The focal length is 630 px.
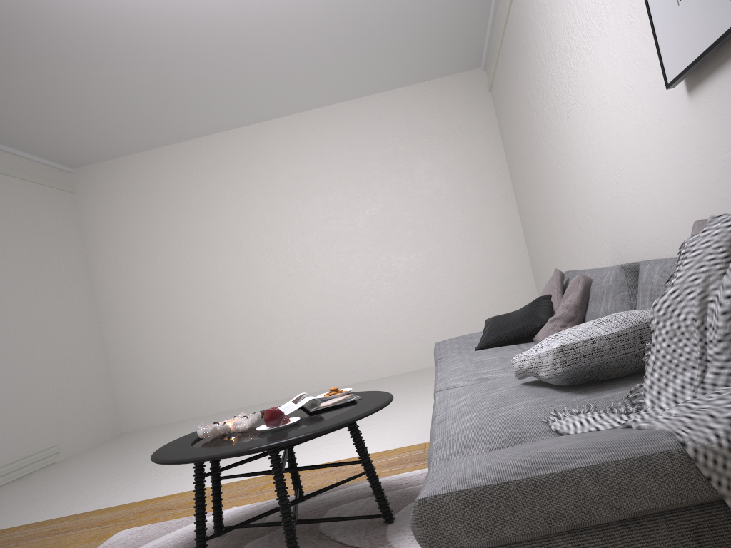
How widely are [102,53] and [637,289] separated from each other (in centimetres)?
447

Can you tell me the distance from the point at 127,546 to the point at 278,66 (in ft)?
14.7

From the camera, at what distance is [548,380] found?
1797mm

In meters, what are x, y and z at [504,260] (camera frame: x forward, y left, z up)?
(7.16, -1.28, 0.17)

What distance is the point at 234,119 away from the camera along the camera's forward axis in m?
7.13

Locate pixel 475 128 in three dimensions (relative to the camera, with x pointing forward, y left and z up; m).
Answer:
(7.22, -0.96, 1.67)

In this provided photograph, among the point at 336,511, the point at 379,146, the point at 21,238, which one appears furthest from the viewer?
the point at 379,146

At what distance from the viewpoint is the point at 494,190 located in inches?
283

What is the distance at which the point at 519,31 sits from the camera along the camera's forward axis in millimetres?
4969

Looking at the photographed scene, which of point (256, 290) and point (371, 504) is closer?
point (371, 504)

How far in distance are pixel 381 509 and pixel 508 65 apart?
454 cm

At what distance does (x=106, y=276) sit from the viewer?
7.53m

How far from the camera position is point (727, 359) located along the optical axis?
117 cm

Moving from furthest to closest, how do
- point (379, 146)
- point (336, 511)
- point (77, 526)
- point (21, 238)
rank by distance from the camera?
point (379, 146) > point (21, 238) > point (77, 526) > point (336, 511)

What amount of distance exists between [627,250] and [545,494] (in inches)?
110

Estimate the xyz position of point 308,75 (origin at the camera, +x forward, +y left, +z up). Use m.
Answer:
(6.35, 0.82, 2.00)

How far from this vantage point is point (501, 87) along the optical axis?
6402mm

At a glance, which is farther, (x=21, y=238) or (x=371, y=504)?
(x=21, y=238)

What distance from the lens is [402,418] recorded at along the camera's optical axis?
4.45m

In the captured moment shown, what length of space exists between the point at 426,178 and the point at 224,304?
109 inches

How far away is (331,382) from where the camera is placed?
286 inches

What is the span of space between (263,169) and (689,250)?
645cm
